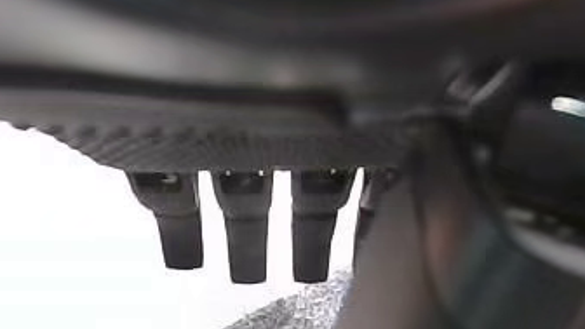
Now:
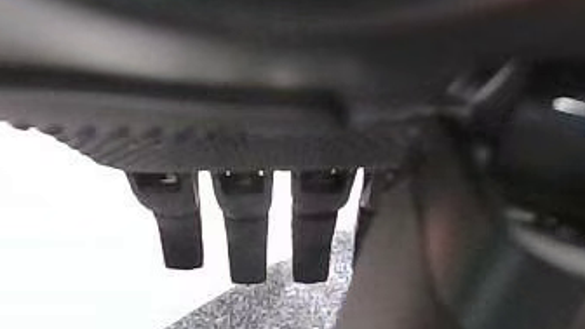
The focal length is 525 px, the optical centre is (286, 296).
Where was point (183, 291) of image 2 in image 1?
[181, 327]
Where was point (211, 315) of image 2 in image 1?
out of view
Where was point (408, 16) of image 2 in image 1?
on the gripper
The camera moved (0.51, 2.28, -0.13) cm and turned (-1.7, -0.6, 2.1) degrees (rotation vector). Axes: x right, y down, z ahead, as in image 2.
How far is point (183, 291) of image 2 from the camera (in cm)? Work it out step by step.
Same point in image 1: (181, 327)
Lens distortion: small
Corrected for the turn = (181, 327) rotated by (1.7, 0.6, -2.1) degrees = (188, 315)
Parallax in y = 315 − 291 = 24 px
Pixels from centre = 315 − 296 = 19 px
Depth = (focal length × move down − pixels from centre × move ahead) ÷ parallax = (525 × 2.28 − 19 × (-0.13)) ÷ 24 = (1197 − (-2.47)) ÷ 24 = 1199.47 ÷ 24 = 50.0 cm
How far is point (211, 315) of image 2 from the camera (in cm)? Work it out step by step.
Same point in image 1: out of view, so can't triangulate
Depth ≈ 50.1 cm
